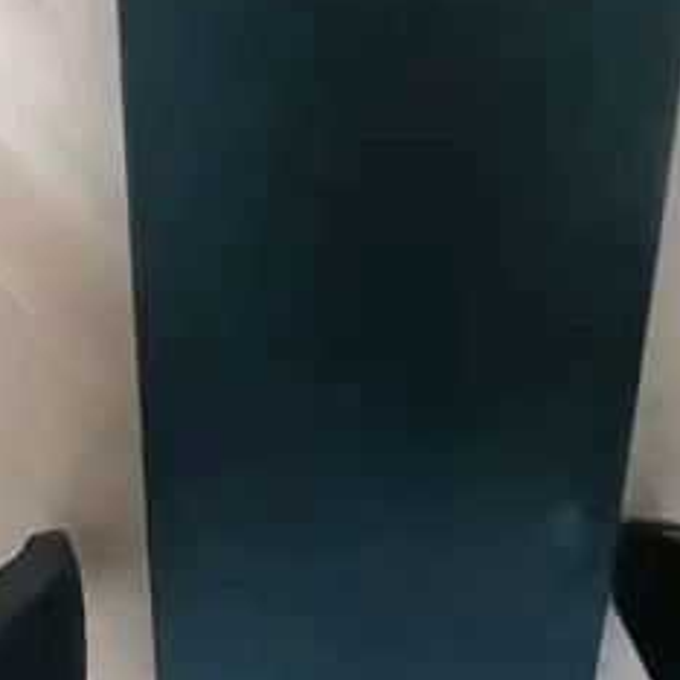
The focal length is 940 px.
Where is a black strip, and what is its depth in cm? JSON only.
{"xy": [405, 30], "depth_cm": 8.2}
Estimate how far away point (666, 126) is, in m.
0.084
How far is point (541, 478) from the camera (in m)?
0.095
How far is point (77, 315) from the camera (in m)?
0.097
